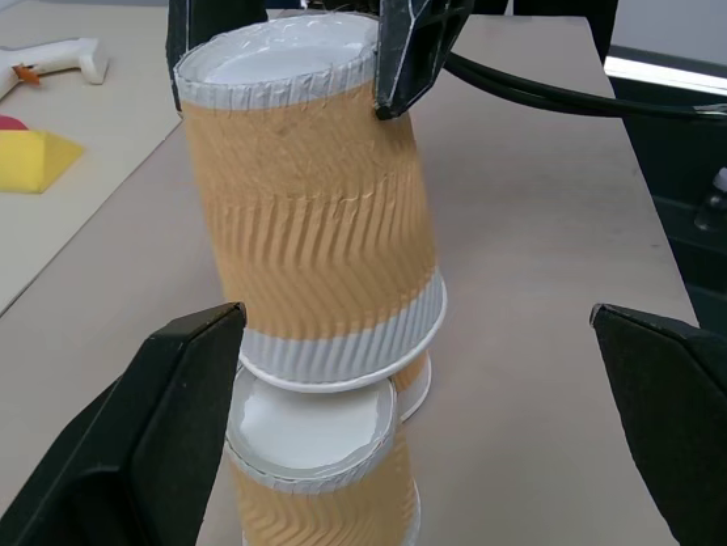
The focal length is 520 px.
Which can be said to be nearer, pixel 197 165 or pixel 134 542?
pixel 134 542

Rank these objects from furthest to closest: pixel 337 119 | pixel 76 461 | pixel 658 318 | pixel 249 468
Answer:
pixel 249 468
pixel 337 119
pixel 658 318
pixel 76 461

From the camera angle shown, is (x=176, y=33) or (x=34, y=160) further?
(x=34, y=160)

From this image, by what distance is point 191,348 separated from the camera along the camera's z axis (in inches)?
2.98

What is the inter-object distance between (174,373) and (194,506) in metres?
0.020

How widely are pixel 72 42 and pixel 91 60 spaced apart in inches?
1.99

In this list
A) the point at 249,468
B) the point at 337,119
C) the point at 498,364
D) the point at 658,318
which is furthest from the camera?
the point at 498,364

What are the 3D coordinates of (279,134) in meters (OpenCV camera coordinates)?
(-0.018, -0.030, 0.113)

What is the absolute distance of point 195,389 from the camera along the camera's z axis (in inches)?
2.98

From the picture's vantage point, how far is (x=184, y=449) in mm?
71

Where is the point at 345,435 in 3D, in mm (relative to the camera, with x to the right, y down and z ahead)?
(-5, 47, 149)

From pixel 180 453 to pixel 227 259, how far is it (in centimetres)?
7.2

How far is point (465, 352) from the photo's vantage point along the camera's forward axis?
266mm

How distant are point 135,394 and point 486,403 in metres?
0.202

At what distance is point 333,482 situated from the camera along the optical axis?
143 millimetres

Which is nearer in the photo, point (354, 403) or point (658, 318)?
point (658, 318)

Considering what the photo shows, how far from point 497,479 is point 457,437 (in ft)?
0.082

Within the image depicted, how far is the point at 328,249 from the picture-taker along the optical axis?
0.414 feet

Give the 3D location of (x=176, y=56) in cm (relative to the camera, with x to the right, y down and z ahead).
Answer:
(-5.1, -5.9, 14.4)

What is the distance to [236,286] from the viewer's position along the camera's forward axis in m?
0.140

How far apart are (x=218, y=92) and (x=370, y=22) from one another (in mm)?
43

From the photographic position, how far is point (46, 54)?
57.0 centimetres

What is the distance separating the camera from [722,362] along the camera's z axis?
0.070 metres
